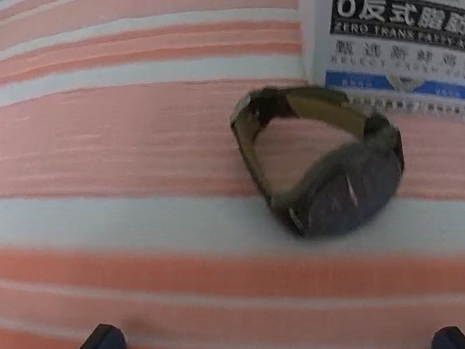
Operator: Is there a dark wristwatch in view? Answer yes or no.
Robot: Yes.
